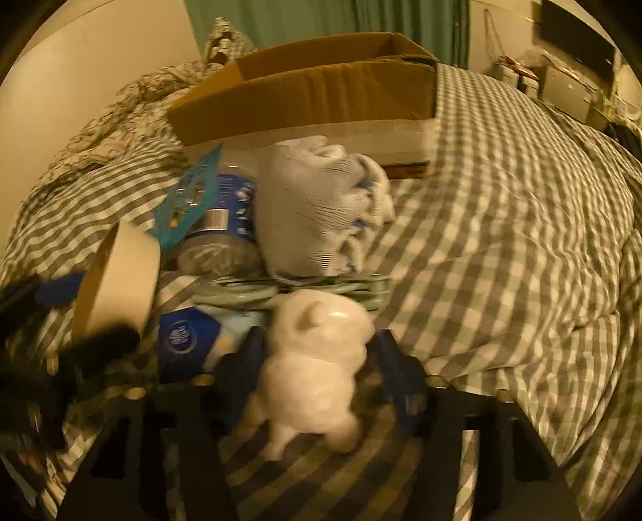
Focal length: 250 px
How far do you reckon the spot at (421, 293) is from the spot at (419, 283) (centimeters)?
approx. 0.7 cm
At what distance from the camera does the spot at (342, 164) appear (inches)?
approx. 4.1 in
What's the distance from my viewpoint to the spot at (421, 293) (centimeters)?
approx. 13.3 cm
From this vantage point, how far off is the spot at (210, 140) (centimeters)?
approx. 16.9 cm
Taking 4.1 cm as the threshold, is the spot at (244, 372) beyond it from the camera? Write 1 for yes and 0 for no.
1
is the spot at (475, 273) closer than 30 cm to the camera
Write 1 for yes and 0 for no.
1
